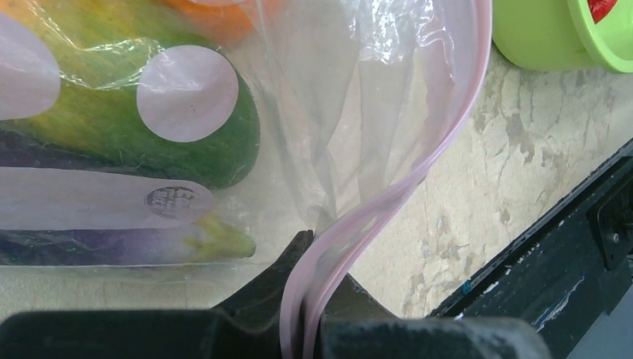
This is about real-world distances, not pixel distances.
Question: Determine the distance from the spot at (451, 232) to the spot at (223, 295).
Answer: about 16.7 cm

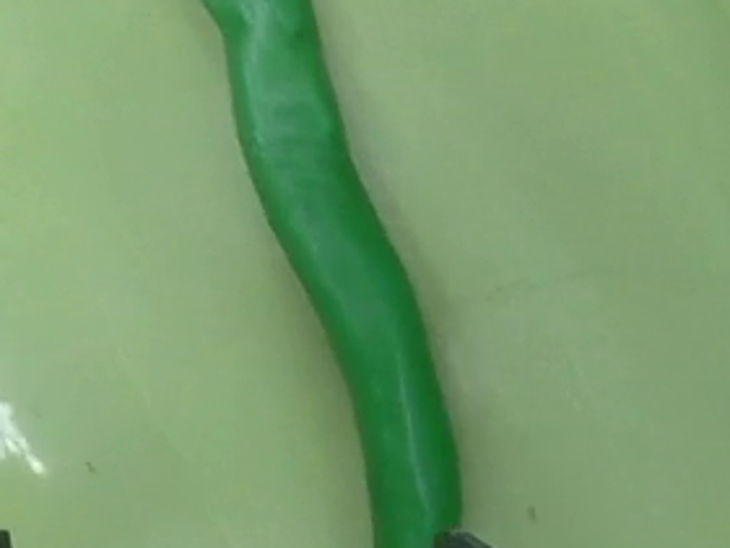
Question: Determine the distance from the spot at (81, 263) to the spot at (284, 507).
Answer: about 7.1 cm

